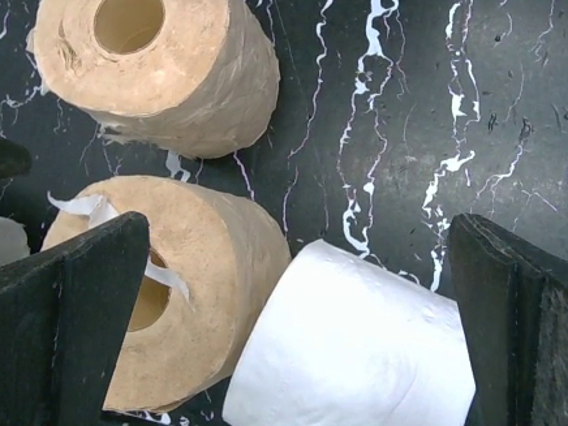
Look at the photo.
the tan roll at (186, 91) left/right of gripper - Left.
remaining stroke from fingertips to the tan roll at (186, 91) - 11 cm.
lateral correction for the white roll at (352, 381) - Right.
